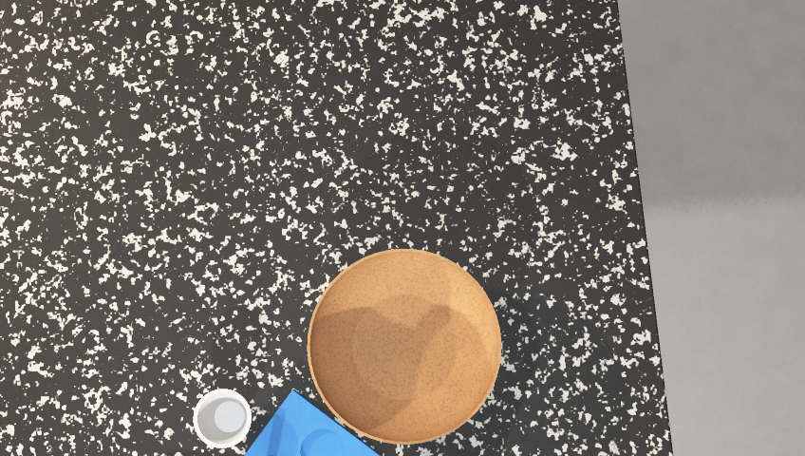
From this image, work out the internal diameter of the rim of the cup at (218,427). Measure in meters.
0.05
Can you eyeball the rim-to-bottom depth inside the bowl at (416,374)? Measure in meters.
0.05
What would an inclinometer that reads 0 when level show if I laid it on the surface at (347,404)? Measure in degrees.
54
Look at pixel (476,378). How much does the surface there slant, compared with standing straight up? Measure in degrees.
39
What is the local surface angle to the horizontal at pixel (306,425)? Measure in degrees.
0
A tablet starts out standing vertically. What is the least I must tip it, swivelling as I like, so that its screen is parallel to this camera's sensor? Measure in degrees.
81
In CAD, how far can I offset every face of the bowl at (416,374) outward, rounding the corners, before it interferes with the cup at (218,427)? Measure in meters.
0.07
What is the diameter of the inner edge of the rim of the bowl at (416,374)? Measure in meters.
0.17
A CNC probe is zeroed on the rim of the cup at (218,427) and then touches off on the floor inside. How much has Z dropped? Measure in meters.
0.04
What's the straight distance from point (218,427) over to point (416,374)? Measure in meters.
0.20
